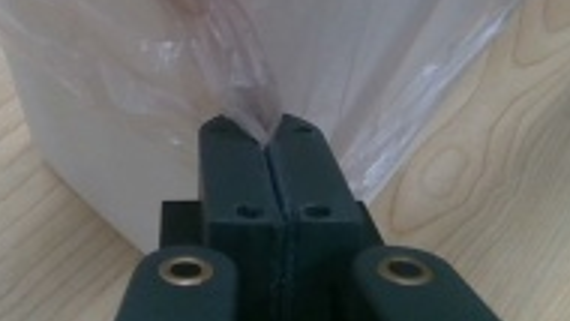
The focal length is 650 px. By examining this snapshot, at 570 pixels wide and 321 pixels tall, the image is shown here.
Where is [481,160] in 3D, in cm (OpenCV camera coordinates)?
(6.6, 0.0, 23.7)

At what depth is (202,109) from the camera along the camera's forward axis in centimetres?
12.1

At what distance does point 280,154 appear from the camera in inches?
3.96

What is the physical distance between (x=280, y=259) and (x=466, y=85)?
0.630ft

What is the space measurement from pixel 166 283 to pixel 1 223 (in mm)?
143

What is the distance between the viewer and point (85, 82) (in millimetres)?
135

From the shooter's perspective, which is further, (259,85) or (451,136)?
(451,136)

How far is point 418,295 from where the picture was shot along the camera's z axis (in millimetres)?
71

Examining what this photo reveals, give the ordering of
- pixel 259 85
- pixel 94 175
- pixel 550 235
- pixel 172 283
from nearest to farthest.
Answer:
pixel 172 283 < pixel 259 85 < pixel 94 175 < pixel 550 235

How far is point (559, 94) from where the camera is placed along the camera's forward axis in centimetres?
26.3

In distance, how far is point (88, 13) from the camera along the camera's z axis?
4.73 inches

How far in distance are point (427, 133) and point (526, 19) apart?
8.4cm

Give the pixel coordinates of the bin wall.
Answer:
(103, 142)

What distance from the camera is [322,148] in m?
0.102

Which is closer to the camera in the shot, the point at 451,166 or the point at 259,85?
the point at 259,85

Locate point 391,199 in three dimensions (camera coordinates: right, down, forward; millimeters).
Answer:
(33, 12, 220)

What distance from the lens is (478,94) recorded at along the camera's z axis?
256 mm

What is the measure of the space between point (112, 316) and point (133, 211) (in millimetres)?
31
